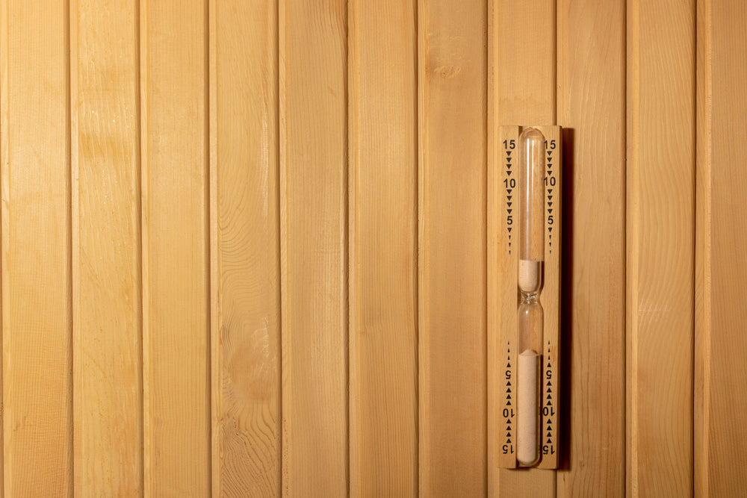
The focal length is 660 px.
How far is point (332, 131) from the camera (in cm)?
58.2
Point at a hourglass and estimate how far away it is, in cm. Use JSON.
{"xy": [524, 296], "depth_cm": 56.8}
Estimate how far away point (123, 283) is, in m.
0.58
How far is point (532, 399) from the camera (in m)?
0.56
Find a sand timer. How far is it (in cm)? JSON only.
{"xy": [531, 289], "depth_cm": 56.0}
